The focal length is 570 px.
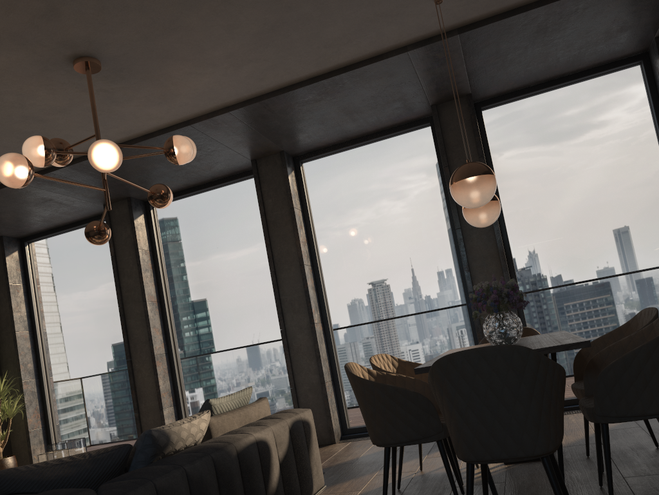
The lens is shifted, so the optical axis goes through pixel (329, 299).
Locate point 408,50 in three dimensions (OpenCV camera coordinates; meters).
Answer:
(0.59, -1.87, 4.26)

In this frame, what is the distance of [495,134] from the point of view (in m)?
5.46

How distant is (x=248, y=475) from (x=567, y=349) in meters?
1.56

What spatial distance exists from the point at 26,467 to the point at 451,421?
168 cm

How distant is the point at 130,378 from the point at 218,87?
3472 mm

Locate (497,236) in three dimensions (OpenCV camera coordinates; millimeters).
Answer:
(1524, -568, 5147)

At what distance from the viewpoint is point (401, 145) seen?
5754mm

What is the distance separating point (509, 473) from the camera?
343cm

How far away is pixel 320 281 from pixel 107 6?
3.31 m

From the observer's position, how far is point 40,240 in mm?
7203

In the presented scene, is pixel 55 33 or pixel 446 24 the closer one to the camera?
pixel 55 33

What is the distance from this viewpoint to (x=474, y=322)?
205 inches

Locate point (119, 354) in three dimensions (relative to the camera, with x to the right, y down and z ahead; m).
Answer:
(-2.51, 0.65, 6.78)

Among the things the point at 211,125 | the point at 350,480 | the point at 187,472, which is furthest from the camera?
the point at 211,125

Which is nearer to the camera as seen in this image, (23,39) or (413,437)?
(413,437)

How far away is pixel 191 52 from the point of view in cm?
384

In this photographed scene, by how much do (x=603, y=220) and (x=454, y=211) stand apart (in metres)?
1.33

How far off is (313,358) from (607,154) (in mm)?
3334

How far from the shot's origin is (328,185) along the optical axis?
19.6 feet

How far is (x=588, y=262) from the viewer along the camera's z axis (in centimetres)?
518

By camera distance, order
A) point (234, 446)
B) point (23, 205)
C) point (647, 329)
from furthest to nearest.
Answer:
1. point (23, 205)
2. point (647, 329)
3. point (234, 446)

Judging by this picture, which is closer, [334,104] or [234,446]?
[234,446]

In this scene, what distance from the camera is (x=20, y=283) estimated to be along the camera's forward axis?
712cm
